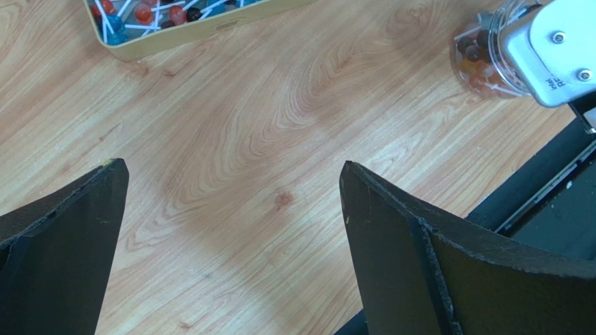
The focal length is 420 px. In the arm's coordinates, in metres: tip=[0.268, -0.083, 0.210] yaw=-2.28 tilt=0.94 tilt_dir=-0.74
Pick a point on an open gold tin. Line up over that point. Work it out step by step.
Open gold tin: pixel (234, 17)
Going straight down, the gripper lands at: (225, 158)
Error right in the image ≈ 0.005 m
Error up in the image ≈ 0.107 m
Image right, in the arm's axes = (cos(yaw), sin(yaw)) = (cos(-2.28), sin(-2.28)) = (-0.651, -0.759)
Image up, in the arm's axes = (-sin(yaw), cos(yaw)) = (0.759, -0.651)
Move = error right × image right + error up × image up = 0.005 × (-0.651, -0.759) + 0.107 × (0.759, -0.651) = (0.078, -0.073) m
Goal = tip + move = (0.268, -0.083) + (0.078, -0.073) = (0.346, -0.156) m
Distance to move = √(0.078² + (-0.073)²) = 0.107 m
Lined up already (within 0.02 m)? 0.107 ≥ 0.02, so no
